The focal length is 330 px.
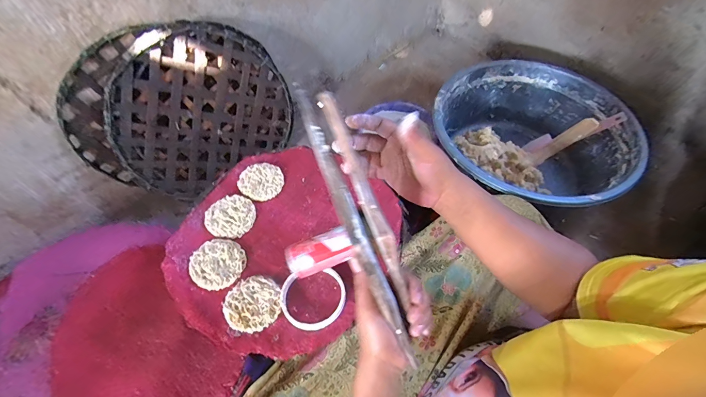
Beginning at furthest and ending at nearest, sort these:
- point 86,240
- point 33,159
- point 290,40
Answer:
point 290,40 > point 86,240 > point 33,159

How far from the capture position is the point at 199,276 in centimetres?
46.8

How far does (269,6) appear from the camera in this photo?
2.322ft

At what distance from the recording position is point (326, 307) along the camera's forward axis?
0.442 meters

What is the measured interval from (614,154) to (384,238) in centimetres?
67.8

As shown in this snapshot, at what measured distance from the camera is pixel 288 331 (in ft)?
1.399

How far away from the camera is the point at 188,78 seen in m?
0.632

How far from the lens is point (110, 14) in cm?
53.0

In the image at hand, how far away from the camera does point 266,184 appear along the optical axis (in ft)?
1.824

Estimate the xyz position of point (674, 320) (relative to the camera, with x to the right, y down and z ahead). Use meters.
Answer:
(0.208, 0.079, 0.212)

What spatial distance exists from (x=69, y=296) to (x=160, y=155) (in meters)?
0.323

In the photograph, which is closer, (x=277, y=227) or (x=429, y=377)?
(x=429, y=377)

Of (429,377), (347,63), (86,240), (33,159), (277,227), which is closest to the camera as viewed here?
(429,377)

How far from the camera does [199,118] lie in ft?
2.223

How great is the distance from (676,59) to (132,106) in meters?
1.149

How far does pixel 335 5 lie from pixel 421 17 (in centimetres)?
40.6

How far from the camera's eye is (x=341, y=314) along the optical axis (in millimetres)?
431

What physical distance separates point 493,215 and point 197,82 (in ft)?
1.950

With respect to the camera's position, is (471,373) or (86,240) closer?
(471,373)

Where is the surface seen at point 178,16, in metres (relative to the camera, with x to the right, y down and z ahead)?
(-0.319, -0.333, 0.602)

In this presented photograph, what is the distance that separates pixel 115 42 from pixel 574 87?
944 millimetres

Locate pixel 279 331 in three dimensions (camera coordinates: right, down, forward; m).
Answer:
(-0.095, 0.173, 0.427)

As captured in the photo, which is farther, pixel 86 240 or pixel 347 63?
pixel 347 63
